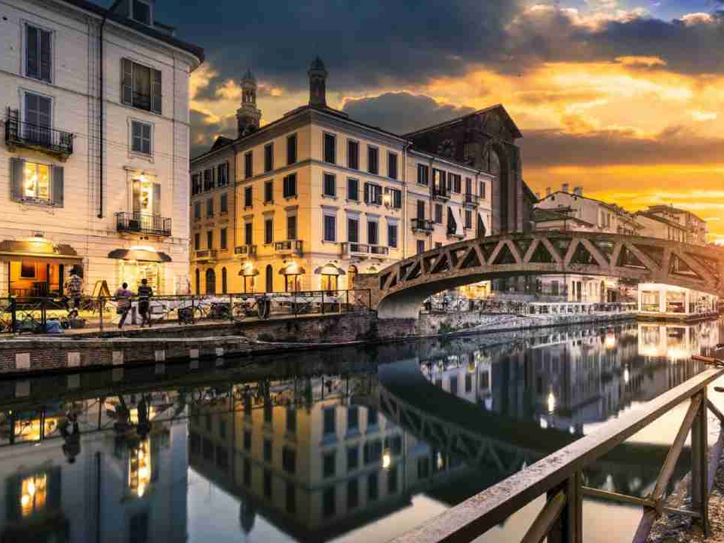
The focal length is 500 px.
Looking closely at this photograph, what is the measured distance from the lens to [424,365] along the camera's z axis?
2156 cm

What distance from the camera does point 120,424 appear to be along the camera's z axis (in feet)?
35.6

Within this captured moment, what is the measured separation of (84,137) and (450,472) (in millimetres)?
20451

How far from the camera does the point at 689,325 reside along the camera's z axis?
46203mm

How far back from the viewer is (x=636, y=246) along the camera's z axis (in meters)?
20.3

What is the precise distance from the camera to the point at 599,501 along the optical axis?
7746mm

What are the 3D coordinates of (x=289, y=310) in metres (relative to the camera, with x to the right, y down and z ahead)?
(-3.62, 1.94, 24.67)

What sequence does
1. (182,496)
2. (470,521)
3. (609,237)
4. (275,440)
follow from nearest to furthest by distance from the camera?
(470,521) < (182,496) < (275,440) < (609,237)

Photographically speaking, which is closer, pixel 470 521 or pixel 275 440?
pixel 470 521

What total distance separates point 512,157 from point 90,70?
137ft

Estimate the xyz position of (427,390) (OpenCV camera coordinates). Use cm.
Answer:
(221, 401, 1682)

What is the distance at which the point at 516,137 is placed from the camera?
53199 mm

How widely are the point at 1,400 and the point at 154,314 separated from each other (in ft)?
22.9

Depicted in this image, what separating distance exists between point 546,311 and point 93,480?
4061 centimetres

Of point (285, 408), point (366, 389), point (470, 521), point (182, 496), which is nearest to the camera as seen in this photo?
point (470, 521)

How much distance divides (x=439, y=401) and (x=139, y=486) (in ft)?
32.0

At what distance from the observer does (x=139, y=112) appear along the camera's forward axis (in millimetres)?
23047

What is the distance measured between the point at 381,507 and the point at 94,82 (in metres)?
21.9

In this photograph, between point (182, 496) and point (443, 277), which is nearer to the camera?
point (182, 496)

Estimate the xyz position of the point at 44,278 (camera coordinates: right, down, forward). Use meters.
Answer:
(-12.95, 0.29, 19.65)

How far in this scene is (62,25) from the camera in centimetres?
2044

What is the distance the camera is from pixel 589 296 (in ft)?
196

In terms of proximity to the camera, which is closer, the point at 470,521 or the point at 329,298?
the point at 470,521
